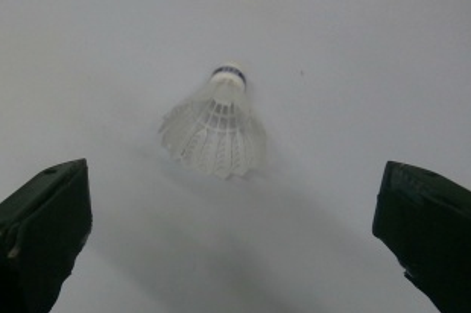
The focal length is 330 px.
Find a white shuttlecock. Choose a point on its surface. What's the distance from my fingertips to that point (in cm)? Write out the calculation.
Where the fingertips would meet: at (224, 177), depth ≈ 11.2 cm
White shuttlecock: at (213, 132), depth ≈ 23.3 cm
Ahead = object depth − fingertip depth = 23.3 − 11.2 = 12.1 cm
Right of the fingertips ≈ 0.2 cm
Down from the fingertips ≈ -2.4 cm
Distance = √(ahead² + right² + down²) = √(12.1² + 0.2² + (-2.4)²) = 12.3 cm
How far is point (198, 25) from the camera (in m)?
0.272
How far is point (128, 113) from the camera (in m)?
0.234
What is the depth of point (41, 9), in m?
0.266
